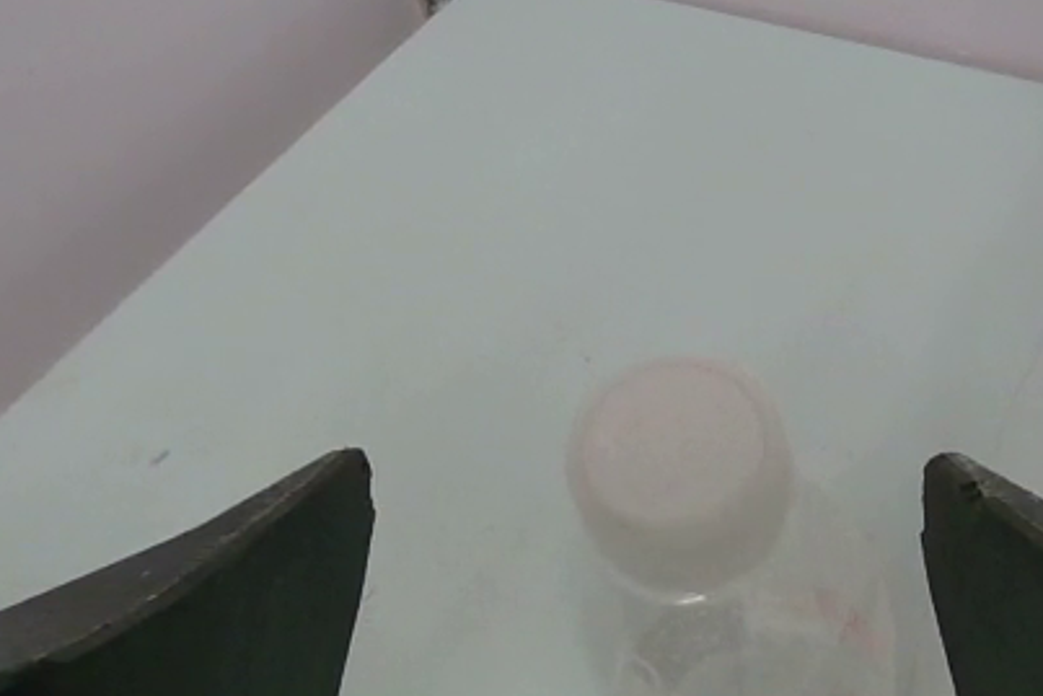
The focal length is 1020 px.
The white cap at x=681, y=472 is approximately 3.3 centimetres in width.
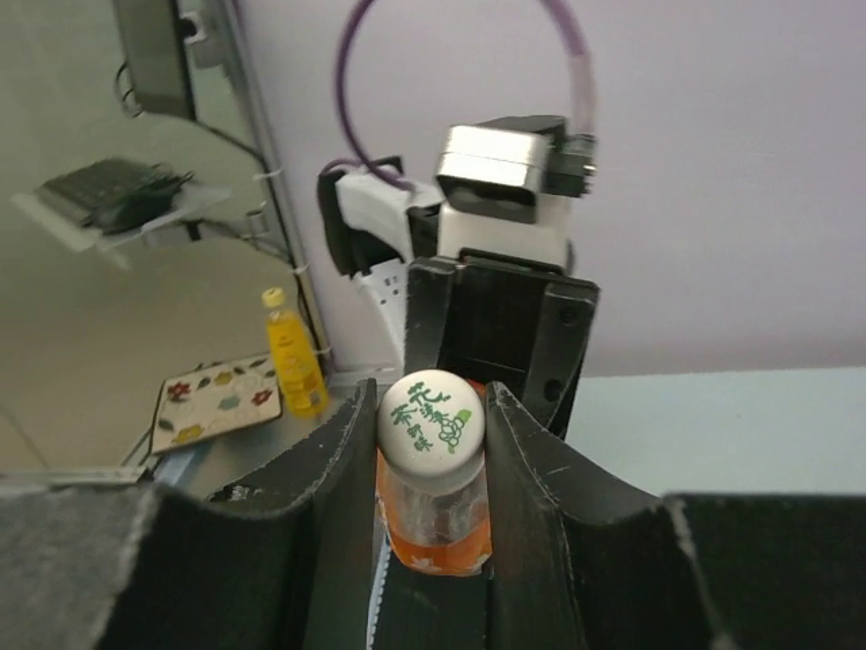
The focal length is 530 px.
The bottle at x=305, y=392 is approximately 6.3 centimetres in width.
